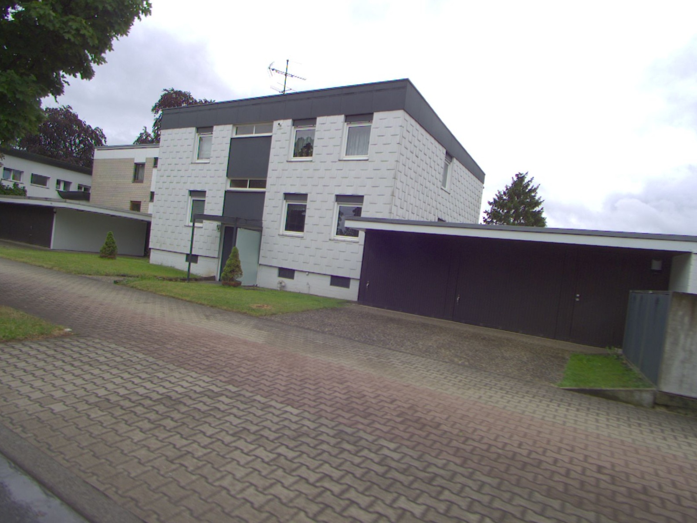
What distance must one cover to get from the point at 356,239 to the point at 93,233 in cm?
1859

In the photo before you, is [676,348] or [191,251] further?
[191,251]

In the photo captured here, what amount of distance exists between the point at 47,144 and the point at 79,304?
6398 centimetres

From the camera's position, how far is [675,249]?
8.23 m

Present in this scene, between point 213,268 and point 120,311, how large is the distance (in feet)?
34.5

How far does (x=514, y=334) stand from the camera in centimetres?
1043

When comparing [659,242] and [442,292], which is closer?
[659,242]

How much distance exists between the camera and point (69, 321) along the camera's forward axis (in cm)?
687

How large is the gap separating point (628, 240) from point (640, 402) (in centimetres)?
407

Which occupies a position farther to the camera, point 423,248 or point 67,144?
point 67,144

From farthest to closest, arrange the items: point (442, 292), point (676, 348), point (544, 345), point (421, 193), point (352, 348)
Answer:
1. point (421, 193)
2. point (442, 292)
3. point (544, 345)
4. point (352, 348)
5. point (676, 348)

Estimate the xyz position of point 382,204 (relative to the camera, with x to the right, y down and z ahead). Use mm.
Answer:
(1112, -1814, 14374)

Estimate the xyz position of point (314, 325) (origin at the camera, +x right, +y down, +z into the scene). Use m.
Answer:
(-0.71, 1.27, 8.84)

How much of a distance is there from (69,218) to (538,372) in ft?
84.4

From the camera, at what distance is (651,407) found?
18.1 ft

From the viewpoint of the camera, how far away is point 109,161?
101ft

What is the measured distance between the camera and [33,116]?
6.57 metres

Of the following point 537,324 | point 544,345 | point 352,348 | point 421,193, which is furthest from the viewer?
point 421,193

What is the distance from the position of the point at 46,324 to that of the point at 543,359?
833 cm

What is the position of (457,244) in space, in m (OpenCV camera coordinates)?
(2.89, -0.44, 11.52)

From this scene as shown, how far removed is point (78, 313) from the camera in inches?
297

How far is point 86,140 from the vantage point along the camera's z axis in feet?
208

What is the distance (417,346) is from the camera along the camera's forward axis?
7963 mm
